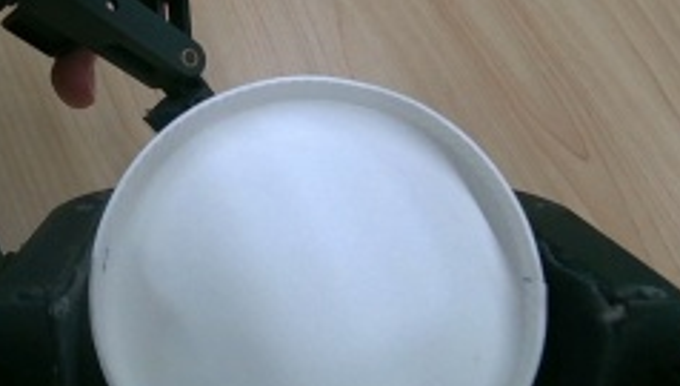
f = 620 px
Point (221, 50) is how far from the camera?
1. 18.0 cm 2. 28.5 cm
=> 2
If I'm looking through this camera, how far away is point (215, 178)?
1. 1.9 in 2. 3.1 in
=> 2
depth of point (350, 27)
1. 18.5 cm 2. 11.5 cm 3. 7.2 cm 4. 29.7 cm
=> 4
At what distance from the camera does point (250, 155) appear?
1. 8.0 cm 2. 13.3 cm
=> 1
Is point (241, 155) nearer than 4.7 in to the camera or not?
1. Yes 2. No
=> 1
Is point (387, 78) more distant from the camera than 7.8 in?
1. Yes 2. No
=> 1
